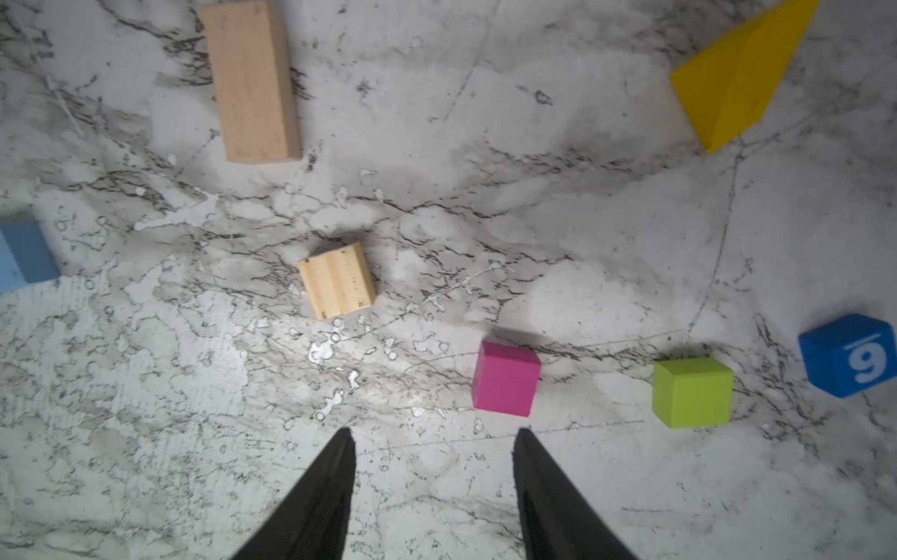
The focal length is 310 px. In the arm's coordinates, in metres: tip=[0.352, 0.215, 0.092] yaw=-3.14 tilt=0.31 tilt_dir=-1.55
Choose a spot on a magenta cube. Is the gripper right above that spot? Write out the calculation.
Magenta cube: pixel (506, 378)
Where the gripper would land: (433, 343)
Error right in the image ~ 0.037 m
Error up in the image ~ -0.012 m
Image right, in the arm's axes = (cos(yaw), sin(yaw)) = (cos(-3.14), sin(-3.14)) = (-1.000, -0.002)
Image up, in the arm's axes = (-sin(yaw), cos(yaw)) = (0.002, -1.000)
Move = error right * image right + error up * image up = 0.037 * (-1.000, -0.002) + (-0.012) * (0.002, -1.000) = (-0.037, 0.012) m
Goal = tip + move = (0.352, 0.215) + (-0.037, 0.012) = (0.315, 0.227) m
Distance to move = sqrt((-0.037)**2 + 0.012**2) = 0.039 m
Lined up (within 0.02 m)? 0.039 >= 0.02, so no
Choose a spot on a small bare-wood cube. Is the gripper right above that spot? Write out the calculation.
Small bare-wood cube: pixel (334, 273)
Where the gripper would land: (433, 343)
Error right in the image ~ -0.047 m
Error up in the image ~ 0.039 m
Image right, in the arm's axes = (cos(yaw), sin(yaw)) = (cos(-3.14), sin(-3.14)) = (-1.000, -0.002)
Image up, in the arm's axes = (-sin(yaw), cos(yaw)) = (0.002, -1.000)
Move = error right * image right + error up * image up = -0.047 * (-1.000, -0.002) + 0.039 * (0.002, -1.000) = (0.047, -0.039) m
Goal = tip + move = (0.352, 0.215) + (0.047, -0.039) = (0.399, 0.176) m
Distance to move = sqrt(0.047**2 + (-0.039)**2) = 0.061 m
Lined up (within 0.02 m)? 0.061 >= 0.02, so no
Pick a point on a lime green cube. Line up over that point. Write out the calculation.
Lime green cube: pixel (693, 383)
Where the gripper would land: (433, 343)
Error right in the image ~ 0.132 m
Error up in the image ~ -0.014 m
Image right, in the arm's axes = (cos(yaw), sin(yaw)) = (cos(-3.14), sin(-3.14)) = (-1.000, -0.002)
Image up, in the arm's axes = (-sin(yaw), cos(yaw)) = (0.002, -1.000)
Move = error right * image right + error up * image up = 0.132 * (-1.000, -0.002) + (-0.014) * (0.002, -1.000) = (-0.132, 0.014) m
Goal = tip + move = (0.352, 0.215) + (-0.132, 0.014) = (0.220, 0.229) m
Distance to move = sqrt((-0.132)**2 + 0.014**2) = 0.133 m
Lined up already (within 0.02 m)? 0.133 >= 0.02, so no
